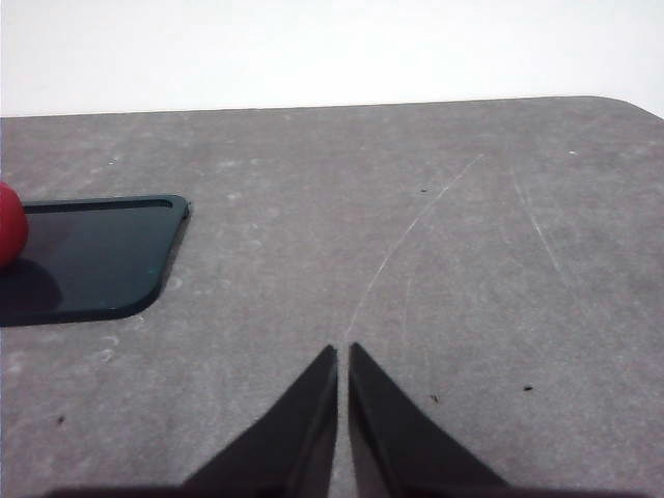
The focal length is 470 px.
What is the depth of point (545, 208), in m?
0.44
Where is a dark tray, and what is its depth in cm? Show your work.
Pixel: (93, 261)
Edge pixels: (10, 264), (169, 255)
Apparent span = √((169 − 10)² + (264 − 255)²) = 159 px
True span ≈ 11.8 cm
Distance from the camera = focal length × true span / apparent span = 470 × 11.8 / 159 = 34.9 cm
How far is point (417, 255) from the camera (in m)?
0.37
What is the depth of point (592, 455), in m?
0.23
